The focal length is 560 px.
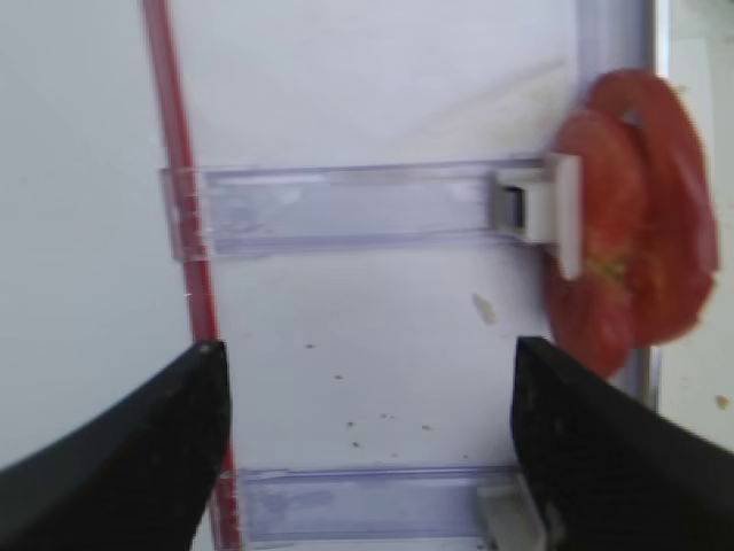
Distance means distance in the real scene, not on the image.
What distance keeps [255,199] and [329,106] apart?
0.05 meters

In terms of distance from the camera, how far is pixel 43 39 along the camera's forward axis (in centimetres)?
22.0

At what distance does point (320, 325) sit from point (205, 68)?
0.12 metres

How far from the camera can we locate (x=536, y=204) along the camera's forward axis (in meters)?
0.19

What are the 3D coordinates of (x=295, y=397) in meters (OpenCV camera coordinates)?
(-0.033, 0.067, 0.253)

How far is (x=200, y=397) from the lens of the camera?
0.10 m

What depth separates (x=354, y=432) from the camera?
10.10 inches

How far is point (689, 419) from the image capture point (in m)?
0.25

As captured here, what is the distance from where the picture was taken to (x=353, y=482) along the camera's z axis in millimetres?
262

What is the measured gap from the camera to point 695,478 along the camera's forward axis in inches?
2.60

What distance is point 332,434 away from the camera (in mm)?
257

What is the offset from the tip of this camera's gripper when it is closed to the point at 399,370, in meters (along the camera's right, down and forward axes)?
(0.013, 0.026, 0.128)

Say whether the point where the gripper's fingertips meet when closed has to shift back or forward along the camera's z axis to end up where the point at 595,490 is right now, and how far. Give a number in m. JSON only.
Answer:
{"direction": "back", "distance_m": 0.037}

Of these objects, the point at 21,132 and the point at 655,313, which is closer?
the point at 655,313

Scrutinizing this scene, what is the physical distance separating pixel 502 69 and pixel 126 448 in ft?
0.63

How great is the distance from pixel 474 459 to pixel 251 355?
0.11 m

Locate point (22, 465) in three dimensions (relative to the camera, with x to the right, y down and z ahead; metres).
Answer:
(-0.044, 0.028, 0.073)

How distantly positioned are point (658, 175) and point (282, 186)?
13.7 centimetres

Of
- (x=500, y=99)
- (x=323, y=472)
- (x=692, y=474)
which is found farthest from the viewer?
(x=323, y=472)

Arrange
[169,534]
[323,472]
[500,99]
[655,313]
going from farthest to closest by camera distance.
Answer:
1. [323,472]
2. [500,99]
3. [655,313]
4. [169,534]

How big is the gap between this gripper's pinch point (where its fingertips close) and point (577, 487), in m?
0.04

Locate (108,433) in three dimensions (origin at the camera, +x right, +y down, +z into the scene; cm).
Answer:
(-3.7, 2.6, 8.1)

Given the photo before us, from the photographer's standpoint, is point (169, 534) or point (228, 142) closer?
point (169, 534)

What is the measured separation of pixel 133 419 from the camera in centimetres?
8.5

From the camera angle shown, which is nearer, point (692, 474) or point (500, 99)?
point (692, 474)

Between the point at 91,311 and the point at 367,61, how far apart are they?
0.16m

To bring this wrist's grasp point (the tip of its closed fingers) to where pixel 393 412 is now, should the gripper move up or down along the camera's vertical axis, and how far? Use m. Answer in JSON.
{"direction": "down", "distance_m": 0.046}
